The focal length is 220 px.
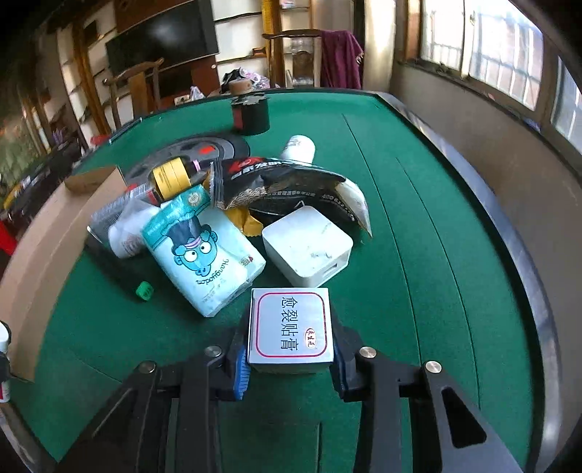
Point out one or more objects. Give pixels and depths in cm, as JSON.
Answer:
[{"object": "silver red-bordered box", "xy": [290, 326], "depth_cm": 8.8}]

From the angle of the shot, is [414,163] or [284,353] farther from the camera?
[414,163]

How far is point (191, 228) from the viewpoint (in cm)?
13.2

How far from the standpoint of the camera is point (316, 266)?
0.132 meters

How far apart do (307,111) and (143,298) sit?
41.8 cm

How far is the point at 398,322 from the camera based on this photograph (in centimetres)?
12.9

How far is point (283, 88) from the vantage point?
19.65 inches

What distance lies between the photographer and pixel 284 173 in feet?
0.433

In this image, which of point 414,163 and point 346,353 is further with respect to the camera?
point 414,163

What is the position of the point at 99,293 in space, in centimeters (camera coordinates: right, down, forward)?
(-17.6, 4.0, 15.0)

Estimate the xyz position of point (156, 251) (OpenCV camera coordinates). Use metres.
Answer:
(-0.082, 0.000, 0.122)

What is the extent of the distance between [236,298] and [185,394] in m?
0.094

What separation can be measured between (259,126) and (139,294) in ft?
0.930

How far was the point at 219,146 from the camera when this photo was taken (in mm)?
289

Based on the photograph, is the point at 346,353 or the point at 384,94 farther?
the point at 384,94

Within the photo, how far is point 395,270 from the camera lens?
0.154 m

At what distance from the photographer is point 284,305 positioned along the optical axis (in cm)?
9.4

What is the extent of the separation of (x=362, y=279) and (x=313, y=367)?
0.082 meters
